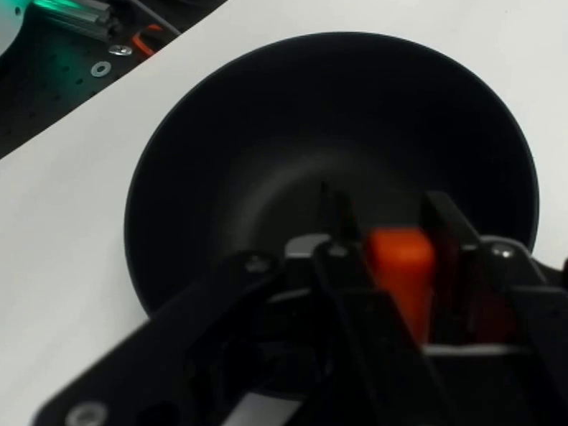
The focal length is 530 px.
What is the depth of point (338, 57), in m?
0.278
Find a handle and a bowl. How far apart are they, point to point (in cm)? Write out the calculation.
Handle: pixel (402, 261), depth ≈ 13.9 cm
Bowl: pixel (334, 94), depth ≈ 28.8 cm
Difference in the image plane ≈ 7.8 cm
Depth difference = 28.8 - 13.9 = 14.9 cm
Distance = sqrt(difference in the image plane^2 + depth difference^2) = sqrt(7.8^2 + 14.9^2) = 16.8 cm
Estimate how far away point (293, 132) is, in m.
0.297
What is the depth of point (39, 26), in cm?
53.5
